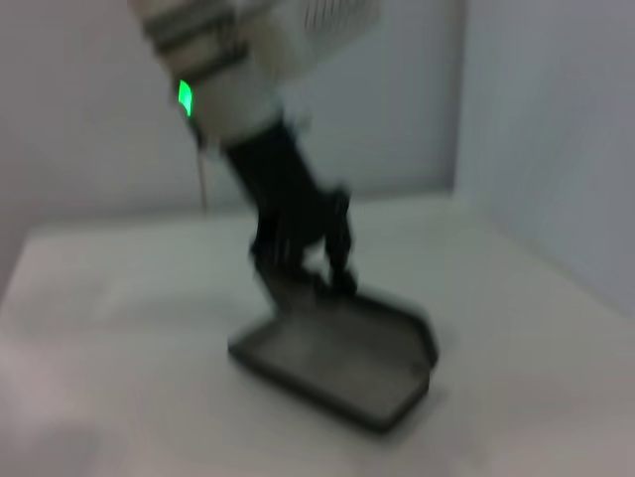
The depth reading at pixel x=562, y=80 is 0.61 m.
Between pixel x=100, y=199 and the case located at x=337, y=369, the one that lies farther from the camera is pixel x=100, y=199.
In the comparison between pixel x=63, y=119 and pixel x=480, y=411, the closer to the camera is pixel x=480, y=411.
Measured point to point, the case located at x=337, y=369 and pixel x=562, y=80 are 0.37 m apart.
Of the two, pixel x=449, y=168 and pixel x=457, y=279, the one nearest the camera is pixel x=457, y=279.
